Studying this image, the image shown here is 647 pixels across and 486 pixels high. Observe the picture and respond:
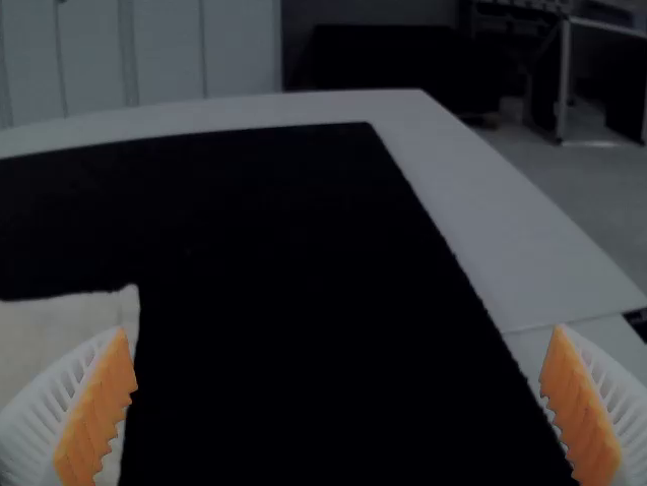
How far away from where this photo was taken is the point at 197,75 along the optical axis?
10.840ft

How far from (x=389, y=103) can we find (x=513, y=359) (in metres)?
0.732

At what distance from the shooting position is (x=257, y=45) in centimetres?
324.9

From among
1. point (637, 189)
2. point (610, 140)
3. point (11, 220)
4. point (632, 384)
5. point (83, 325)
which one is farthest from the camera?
point (610, 140)

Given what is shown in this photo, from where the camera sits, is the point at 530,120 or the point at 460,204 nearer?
the point at 460,204

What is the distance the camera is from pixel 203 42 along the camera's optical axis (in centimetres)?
318.7

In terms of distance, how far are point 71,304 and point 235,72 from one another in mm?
3107

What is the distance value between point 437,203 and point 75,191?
46.1 centimetres

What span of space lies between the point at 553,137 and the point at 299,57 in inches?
71.57

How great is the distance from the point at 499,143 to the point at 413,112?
7.209ft

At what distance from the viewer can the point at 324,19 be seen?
11.924 feet

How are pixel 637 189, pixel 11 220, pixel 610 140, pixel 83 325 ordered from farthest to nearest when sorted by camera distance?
1. pixel 610 140
2. pixel 637 189
3. pixel 11 220
4. pixel 83 325

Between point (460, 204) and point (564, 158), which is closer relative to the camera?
point (460, 204)

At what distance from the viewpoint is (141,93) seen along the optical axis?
3.299m

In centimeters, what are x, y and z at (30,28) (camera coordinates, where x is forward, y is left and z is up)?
(290.1, 191.4, 140.8)

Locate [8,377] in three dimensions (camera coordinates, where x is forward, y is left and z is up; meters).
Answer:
(0.360, 0.247, -0.104)

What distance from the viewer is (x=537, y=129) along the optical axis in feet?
10.535

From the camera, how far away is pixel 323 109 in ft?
3.261

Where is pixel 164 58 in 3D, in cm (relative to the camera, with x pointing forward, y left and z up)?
(320.8, 99.8, 115.5)

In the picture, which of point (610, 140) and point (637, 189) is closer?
point (637, 189)

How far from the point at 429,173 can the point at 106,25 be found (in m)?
3.014

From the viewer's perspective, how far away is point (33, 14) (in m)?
2.853

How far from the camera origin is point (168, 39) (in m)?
3.142
